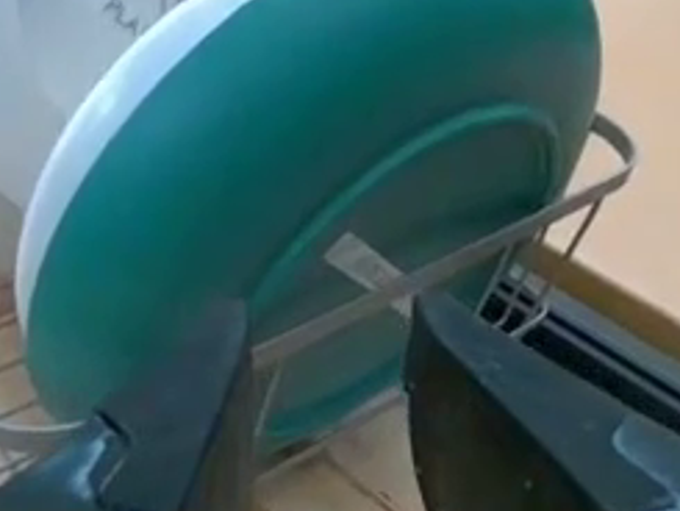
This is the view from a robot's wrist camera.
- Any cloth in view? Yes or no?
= No
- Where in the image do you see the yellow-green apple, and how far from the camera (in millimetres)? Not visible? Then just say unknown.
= unknown
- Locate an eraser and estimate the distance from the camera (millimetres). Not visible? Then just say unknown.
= unknown
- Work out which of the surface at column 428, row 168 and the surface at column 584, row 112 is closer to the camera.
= surface at column 428, row 168
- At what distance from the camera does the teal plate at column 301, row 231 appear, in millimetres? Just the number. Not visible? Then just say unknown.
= 260
